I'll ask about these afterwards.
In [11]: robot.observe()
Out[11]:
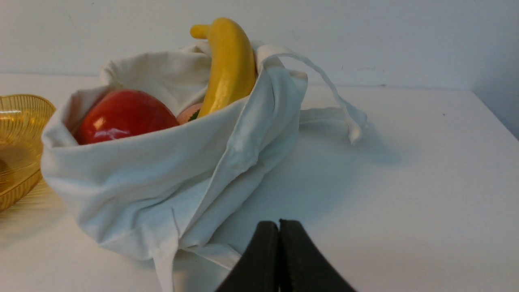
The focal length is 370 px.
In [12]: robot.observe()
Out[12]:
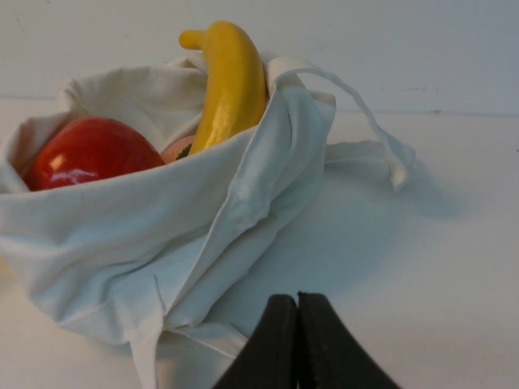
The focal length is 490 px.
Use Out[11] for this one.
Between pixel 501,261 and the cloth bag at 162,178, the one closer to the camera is the cloth bag at 162,178.
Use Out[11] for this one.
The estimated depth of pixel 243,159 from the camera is 27.5 cm.
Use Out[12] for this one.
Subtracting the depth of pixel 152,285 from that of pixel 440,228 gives 13.3 cm.
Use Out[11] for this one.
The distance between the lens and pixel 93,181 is 23.1 cm.
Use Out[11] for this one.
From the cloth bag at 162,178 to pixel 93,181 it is 4.3 cm.
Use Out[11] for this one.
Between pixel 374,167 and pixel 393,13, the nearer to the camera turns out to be pixel 374,167.
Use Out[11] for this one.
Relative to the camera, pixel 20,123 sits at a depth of 43.0 cm.
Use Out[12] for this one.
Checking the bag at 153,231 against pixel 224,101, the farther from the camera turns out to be pixel 224,101.
